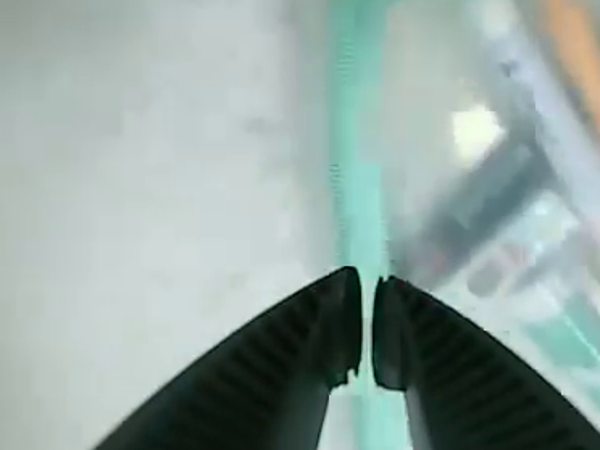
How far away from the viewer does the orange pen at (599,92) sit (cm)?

20.5 centimeters.

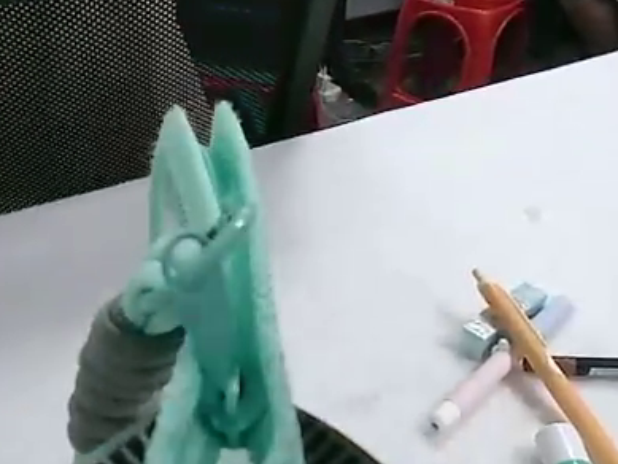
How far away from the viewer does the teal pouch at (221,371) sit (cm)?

11.9 centimeters.

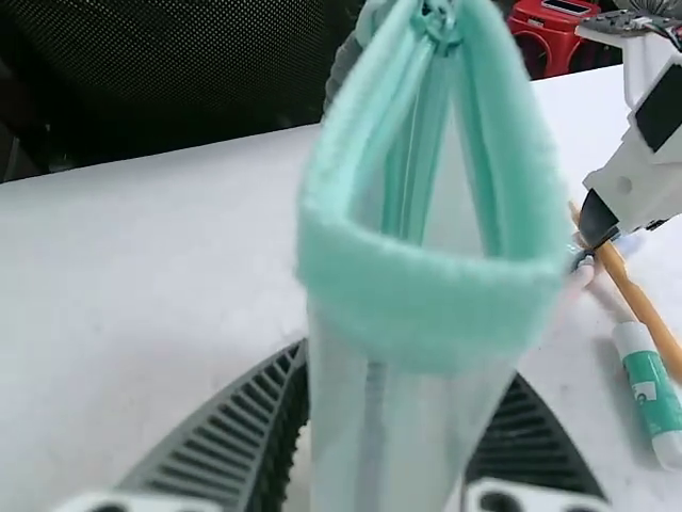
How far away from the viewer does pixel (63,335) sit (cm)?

24.7 centimeters.

